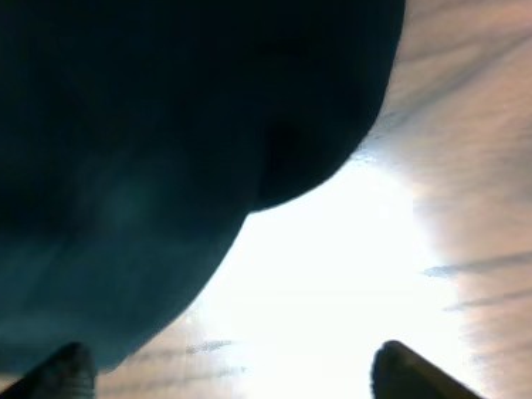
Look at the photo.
What lateral offset do the fingertips have to make up to be aligned with the cloth @ (x=56, y=104), in centimetres? A rough figure will do.
5 cm left
How far away along the pointing direction is the cloth @ (x=56, y=104) from the gripper fingertips, in centimetres? A rough figure will do.
6 cm
gripper cam: up or down to line up with the cloth @ (x=56, y=104)?
up
